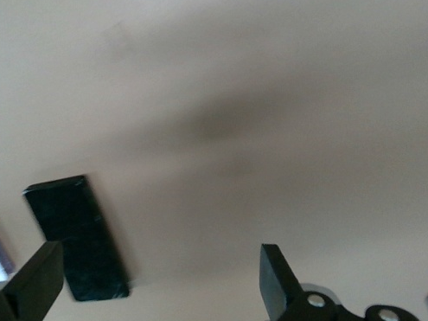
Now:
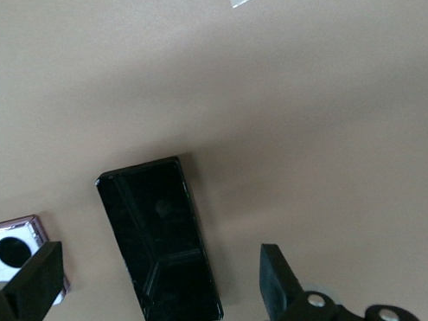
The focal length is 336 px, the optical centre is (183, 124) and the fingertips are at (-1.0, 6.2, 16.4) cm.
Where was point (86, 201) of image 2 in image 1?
[20, 205]
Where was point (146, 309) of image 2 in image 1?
[73, 288]
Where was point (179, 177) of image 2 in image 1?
[84, 192]
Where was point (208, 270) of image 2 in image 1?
[115, 259]
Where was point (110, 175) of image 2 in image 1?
[34, 187]
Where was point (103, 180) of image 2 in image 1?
[29, 191]
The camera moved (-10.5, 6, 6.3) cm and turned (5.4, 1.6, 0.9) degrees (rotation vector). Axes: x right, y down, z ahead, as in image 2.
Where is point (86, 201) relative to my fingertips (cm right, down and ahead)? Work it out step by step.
Match in image 1: (20, 205)
Lens distortion: small
Without the rotation = (20, 205) rotated by (-5.4, -1.6, -0.9) degrees = (5, 244)
Parallax in x = 5 - 86 = -81 px
Pixels from centre = 5 - 183 = -178 px
Depth = (focal length * move right - pixels from centre * move ahead) / parallax = (336 * (-10.5) - (-178) * 6.3) / (-81) = (-3528 - (-1121.4)) / (-81) = -2406.6 / (-81) = 29.7 cm
Right of the camera = (x - centre x) * depth / focal length = (86 - 183) * 29.7 / 336 = -8.6 cm
Down from the camera = (y - centre y) * depth / focal length = (201 - 124) * 29.7 / 336 = 6.8 cm
From the fingertips = (right, down, depth) - fingertips = (-8.6, 6.8, 29.7) - (-1.0, 6.2, 16.4) = (-7.6, 0.6, 13.3) cm
Between the fingers? no
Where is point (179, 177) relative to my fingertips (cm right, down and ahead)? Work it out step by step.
Match in image 1: (84, 192)
Lens distortion: small
Without the rotation = (84, 192) rotated by (-5.4, -1.6, -0.9) degrees = (73, 228)
Parallax in x = 73 - 179 = -106 px
Pixels from centre = 73 - 183 = -110 px
Depth = (focal length * move right - pixels from centre * move ahead) / parallax = (336 * (-10.5) - (-110) * 6.3) / (-106) = (-3528 - (-693)) / (-106) = -2835 / (-106) = 26.7 cm
Right of the camera = (x - centre x) * depth / focal length = (179 - 183) * 26.7 / 336 = -0.3 cm
Down from the camera = (y - centre y) * depth / focal length = (177 - 124) * 26.7 / 336 = 4.2 cm
From the fingertips = (right, down, depth) - fingertips = (-0.3, 4.2, 26.7) - (-1.0, 6.2, 16.4) = (0.7, -2.0, 10.3) cm
Between the fingers? no
